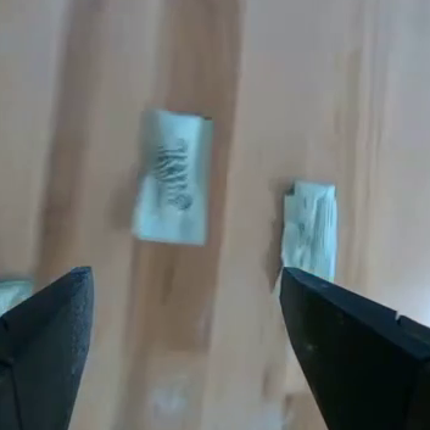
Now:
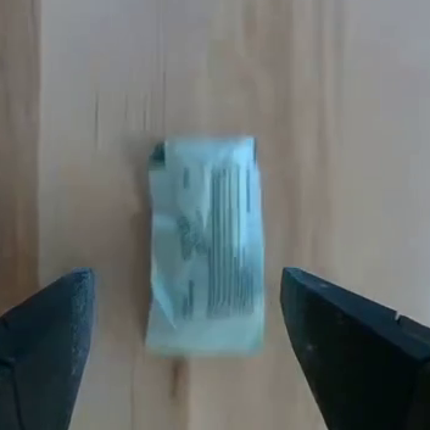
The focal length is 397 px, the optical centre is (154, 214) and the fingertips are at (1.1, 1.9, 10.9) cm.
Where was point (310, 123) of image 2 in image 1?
[362, 179]
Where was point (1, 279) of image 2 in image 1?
[207, 247]
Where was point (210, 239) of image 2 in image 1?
[313, 237]
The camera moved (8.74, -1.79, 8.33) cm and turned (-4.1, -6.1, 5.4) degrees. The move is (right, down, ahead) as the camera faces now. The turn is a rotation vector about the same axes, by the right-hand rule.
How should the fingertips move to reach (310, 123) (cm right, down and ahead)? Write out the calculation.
In image 1: (362, 179)
Lens distortion: small
Corrected for the turn = (362, 179) rotated by (4.1, 6.1, -5.4) degrees = (416, 124)
Disparity in x = 416 - 310 = 106 px
Pixels from centre = 416 - 154 = 262 px
Depth = (focal length × move right - pixels from centre × move ahead) / disparity = (397 × 8.74 - 262 × 8.33) / 106 = (3469.78 - 2182.46) / 106 = 1287.32 / 106 = 12.1 cm
Right of the camera = (x - centre x) × depth / focal length = (310 - 154) × 12.1 / 397 = 4.8 cm
Down from the camera = (y - centre y) × depth / focal length = (123 - 214) × 12.1 / 397 = -2.8 cm
Offset = (right, down, depth) - fingertips = (4.8, -2.8, 12.1) - (1.1, 1.9, 10.9) = (3.7, -4.7, 1.2) cm
Between the fingers? no
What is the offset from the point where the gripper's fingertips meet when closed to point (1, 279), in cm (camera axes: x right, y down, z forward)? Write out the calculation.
In image 1: (207, 247)
Lens distortion: small
Corrected for the turn = (207, 247) rotated by (4.1, 6.1, -5.4) degrees = (252, 212)
Disparity in x = 252 - 1 = 251 px
Pixels from centre = 252 - 154 = 98 px
Depth = (focal length × move right - pixels from centre × move ahead) / disparity = (397 × 8.74 - 98 × 8.33) / 251 = (3469.78 - 816.34) / 251 = 2653.44 / 251 = 10.6 cm
Right of the camera = (x - centre x) × depth / focal length = (1 - 154) × 10.6 / 397 = -4.1 cm
Down from the camera = (y - centre y) × depth / focal length = (279 - 214) × 10.6 / 397 = 1.7 cm
Offset = (right, down, depth) - fingertips = (-4.1, 1.7, 10.6) - (1.1, 1.9, 10.9) = (-5.2, -0.2, -0.3) cm
Between the fingers? no
